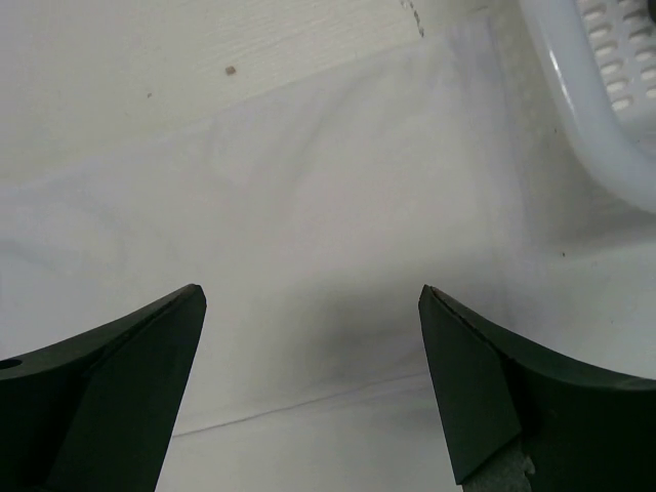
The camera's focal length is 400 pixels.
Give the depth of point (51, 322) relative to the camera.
From the lens, point (51, 322) is about 0.274 metres away.
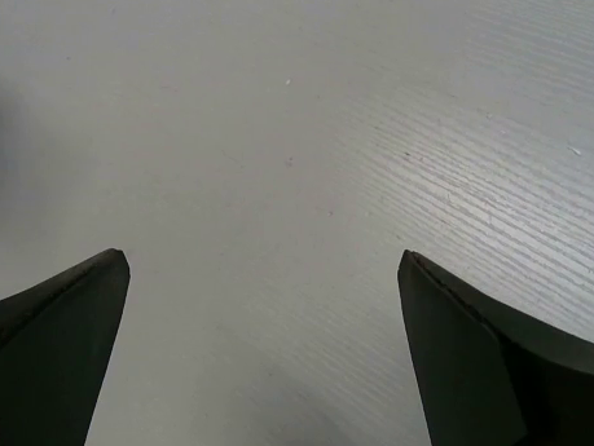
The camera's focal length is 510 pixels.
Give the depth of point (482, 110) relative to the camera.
From the lens, point (482, 110) is about 0.272 metres away.
